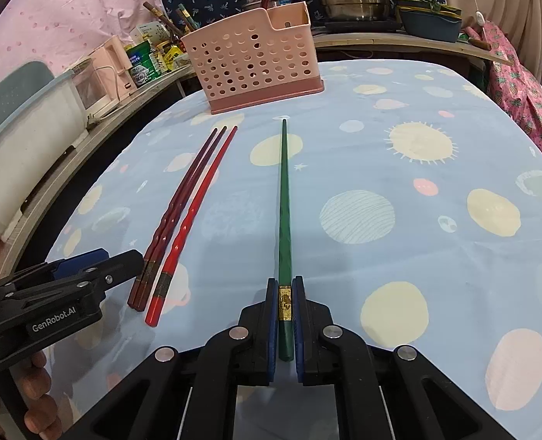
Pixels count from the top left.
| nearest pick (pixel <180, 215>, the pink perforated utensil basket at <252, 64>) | pixel <180, 215> |
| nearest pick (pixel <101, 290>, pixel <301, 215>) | pixel <101, 290> |
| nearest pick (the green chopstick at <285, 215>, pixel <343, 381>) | pixel <343, 381> |
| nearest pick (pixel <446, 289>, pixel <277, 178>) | pixel <446, 289> |
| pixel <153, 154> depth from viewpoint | 33 centimeters |
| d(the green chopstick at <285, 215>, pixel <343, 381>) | 12 centimeters |
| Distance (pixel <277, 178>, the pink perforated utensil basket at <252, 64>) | 21 centimeters |
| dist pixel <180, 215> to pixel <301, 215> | 11 centimeters |
